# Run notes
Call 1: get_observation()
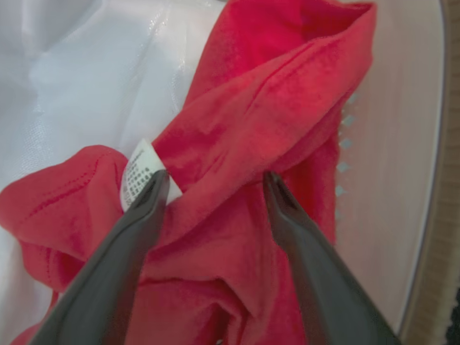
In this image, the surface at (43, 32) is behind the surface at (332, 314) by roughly 8.9 cm.
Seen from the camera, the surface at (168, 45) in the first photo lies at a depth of 17.2 cm.
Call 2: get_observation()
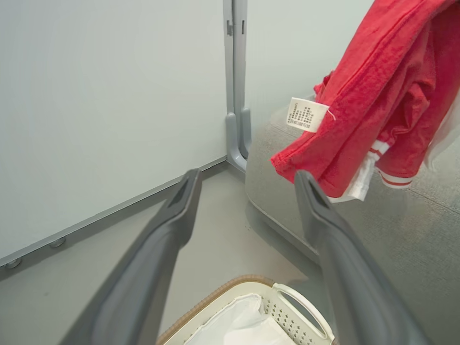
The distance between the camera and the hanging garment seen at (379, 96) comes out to 20.2 cm.
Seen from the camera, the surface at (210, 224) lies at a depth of 72.7 cm.
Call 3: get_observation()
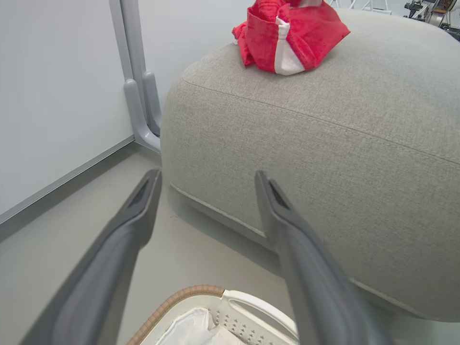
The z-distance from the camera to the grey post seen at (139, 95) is 62.9 cm.
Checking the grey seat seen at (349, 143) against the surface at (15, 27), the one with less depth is the grey seat seen at (349, 143).
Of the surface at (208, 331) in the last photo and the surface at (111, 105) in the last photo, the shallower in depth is the surface at (208, 331) in the last photo.
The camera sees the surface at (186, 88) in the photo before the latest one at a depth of 66.3 cm.
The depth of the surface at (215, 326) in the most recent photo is 35.3 cm.
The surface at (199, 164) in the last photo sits 41.0 cm from the camera.
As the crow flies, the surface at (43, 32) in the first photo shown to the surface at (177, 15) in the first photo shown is 9.5 cm.
